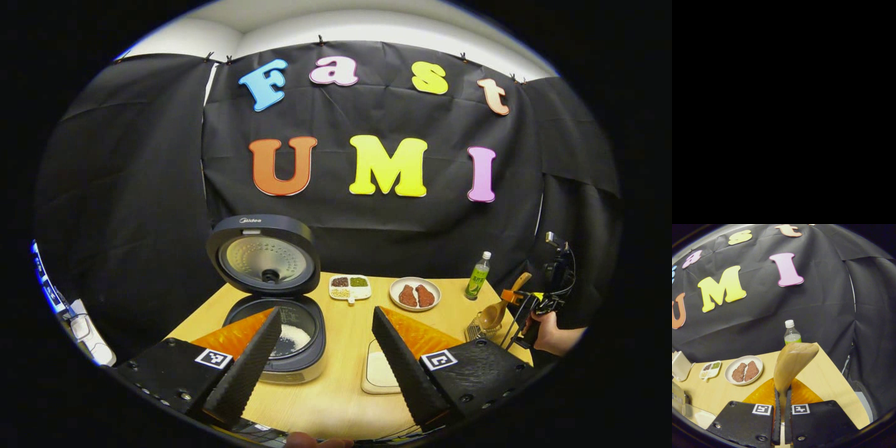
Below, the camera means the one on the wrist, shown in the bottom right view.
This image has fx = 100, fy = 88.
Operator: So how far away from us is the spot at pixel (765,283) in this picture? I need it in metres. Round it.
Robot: 0.54
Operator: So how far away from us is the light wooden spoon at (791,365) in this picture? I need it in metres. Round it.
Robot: 0.09
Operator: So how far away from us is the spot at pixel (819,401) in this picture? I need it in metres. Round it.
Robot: 0.07
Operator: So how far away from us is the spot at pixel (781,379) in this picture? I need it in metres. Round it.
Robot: 0.10
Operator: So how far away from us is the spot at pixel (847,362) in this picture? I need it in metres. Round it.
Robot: 0.82
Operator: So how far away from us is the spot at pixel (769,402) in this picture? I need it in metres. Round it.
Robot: 0.07
